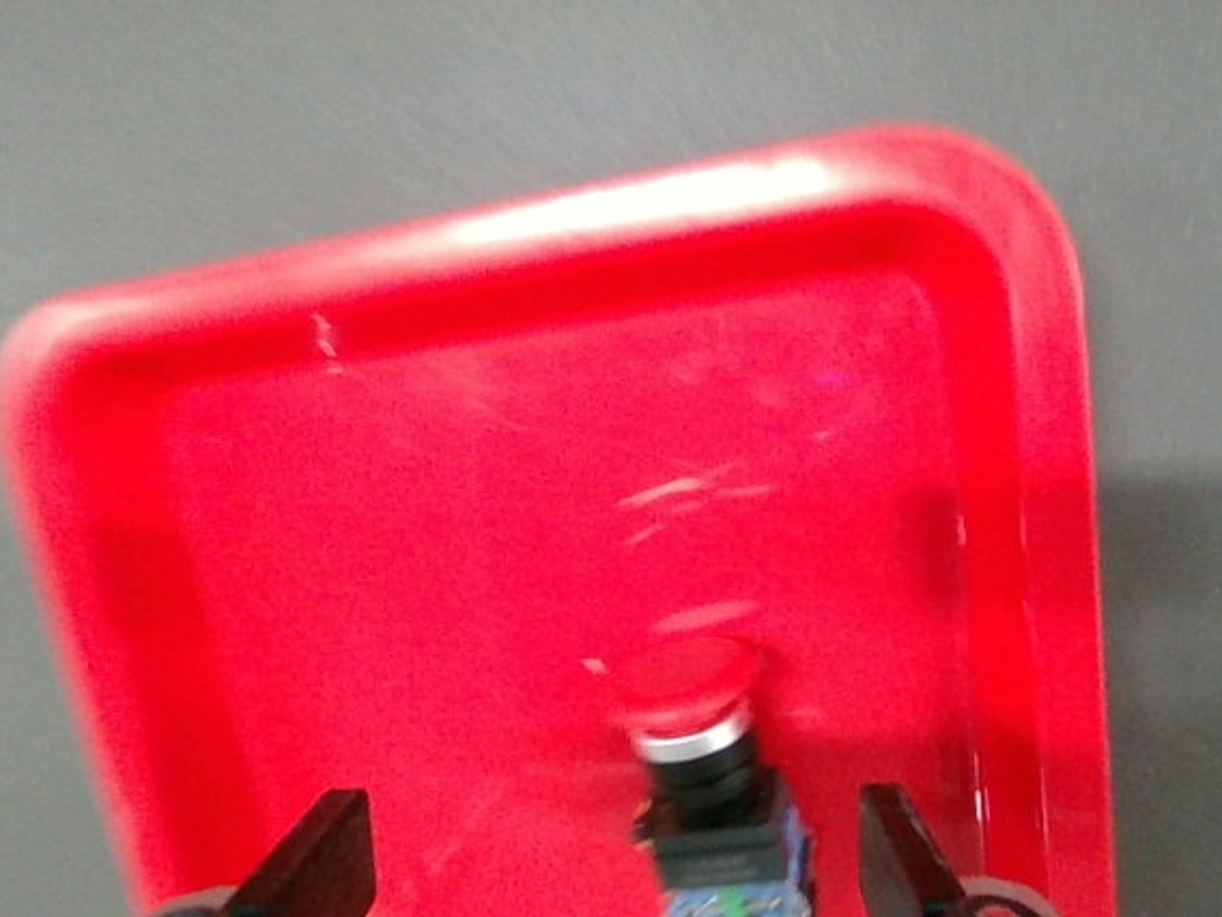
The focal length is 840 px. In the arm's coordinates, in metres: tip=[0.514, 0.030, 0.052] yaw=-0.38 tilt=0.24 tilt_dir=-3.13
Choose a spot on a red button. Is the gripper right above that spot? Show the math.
Red button: at (708, 786)
Going straight down, the gripper lands at: (660, 761)
Offset right in the image ~ 0.011 m
Offset up in the image ~ -0.006 m
Image right, in the arm's axes = (cos(yaw), sin(yaw)) = (cos(-0.38), sin(-0.38)) = (0.929, -0.371)
Image up, in the arm's axes = (-sin(yaw), cos(yaw)) = (0.371, 0.929)
Move = offset right * image right + offset up * image up = 0.011 * (0.929, -0.371) + (-0.006) * (0.371, 0.929) = (0.008, -0.010) m
New position = tip + move = (0.514, 0.030) + (0.008, -0.010) = (0.522, 0.020) m
Distance to move = sqrt(0.008**2 + (-0.010)**2) = 0.013 m
Lined up (within 0.02 m)? 0.013 < 0.02, so yes
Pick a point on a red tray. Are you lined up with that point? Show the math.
Red tray: at (407, 496)
Going straight down, the gripper lands at: (660, 761)
Offset right in the image ~ -0.075 m
Offset up in the image ~ 0.059 m
Image right, in the arm's axes = (cos(yaw), sin(yaw)) = (cos(-0.38), sin(-0.38)) = (0.929, -0.371)
Image up, in the arm's axes = (-sin(yaw), cos(yaw)) = (0.371, 0.929)
Move = offset right * image right + offset up * image up = -0.075 * (0.929, -0.371) + 0.059 * (0.371, 0.929) = (-0.048, 0.083) m
New position = tip + move = (0.514, 0.030) + (-0.048, 0.083) = (0.466, 0.113) m
Distance to move = sqrt((-0.048)**2 + 0.083**2) = 0.096 m
Lined up (within 0.02 m)? 0.096 >= 0.02, so no
